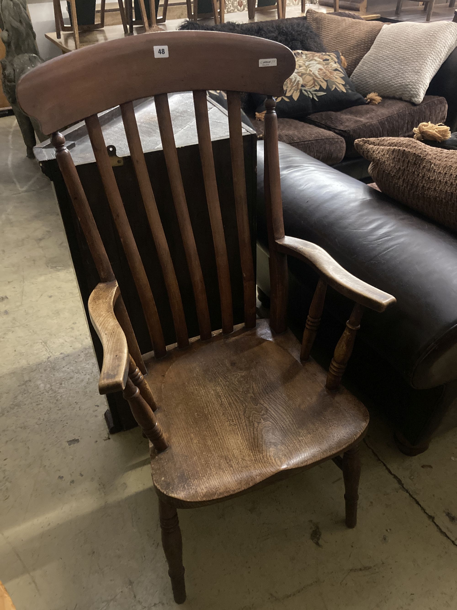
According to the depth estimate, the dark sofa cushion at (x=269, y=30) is 2.24 m from the camera.
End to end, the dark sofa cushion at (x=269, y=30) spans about 0.55 m.
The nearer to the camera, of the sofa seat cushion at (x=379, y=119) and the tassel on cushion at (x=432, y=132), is the tassel on cushion.
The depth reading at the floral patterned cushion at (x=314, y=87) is 2.16 m.
